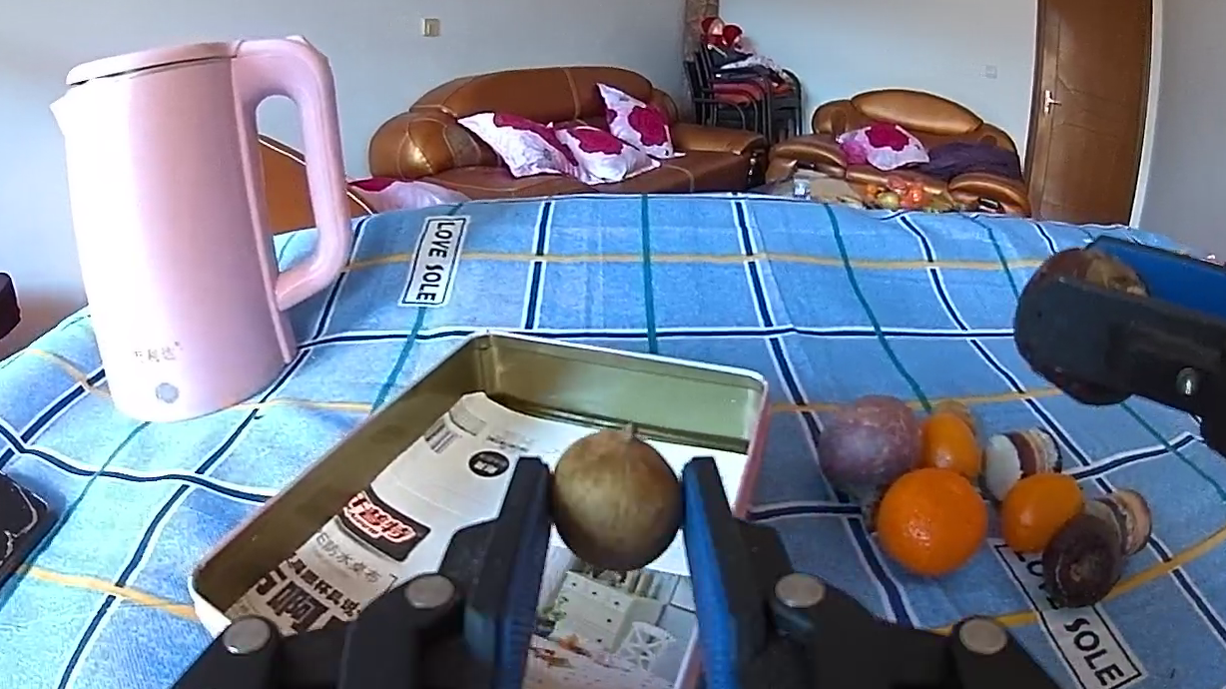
Query: For a vector drawn from the brownish fruit @ (618,496) to the purple fruit @ (873,438) in image coordinates, does its horizontal component point left or right?
Result: right
Query: If the purple fruit @ (873,438) and the brownish fruit @ (618,496) swapped places, on which side of the purple fruit @ (873,438) would the brownish fruit @ (618,496) then be in the image, right or left?
Result: right
Query: Under the rule 'ignore the purple fruit @ (873,438) unless it is the farther of it and the brownish fruit @ (618,496) from the lens', is the purple fruit @ (873,438) ignored?
Result: no
Query: If you ran a tape measure from the lens to each object, which of the brownish fruit @ (618,496) or the purple fruit @ (873,438) would give the larger reading?
Result: the purple fruit
